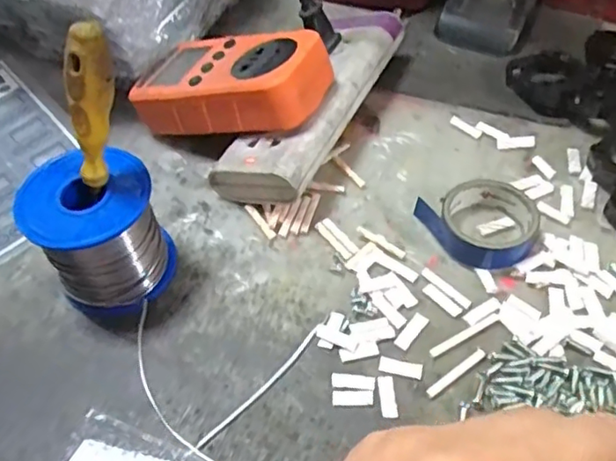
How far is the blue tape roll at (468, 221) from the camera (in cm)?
33.6
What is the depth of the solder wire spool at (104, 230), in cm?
31.3
